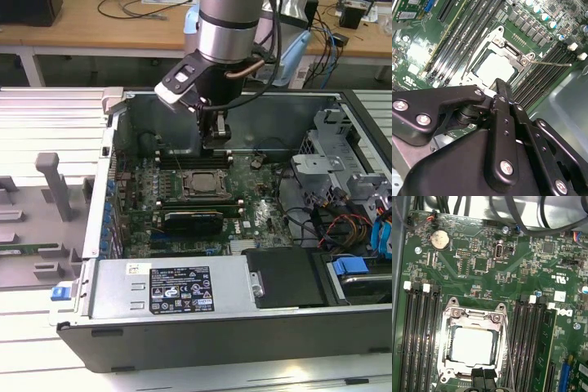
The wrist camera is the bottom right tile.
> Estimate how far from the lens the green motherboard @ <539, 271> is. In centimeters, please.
24.8 centimeters
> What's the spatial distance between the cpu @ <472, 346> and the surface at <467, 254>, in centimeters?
10.7 centimeters
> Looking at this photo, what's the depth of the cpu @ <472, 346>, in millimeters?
235 millimeters
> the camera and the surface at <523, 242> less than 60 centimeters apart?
yes
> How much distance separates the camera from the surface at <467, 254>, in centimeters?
23.7 centimeters
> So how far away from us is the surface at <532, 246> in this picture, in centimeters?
24.5 centimeters
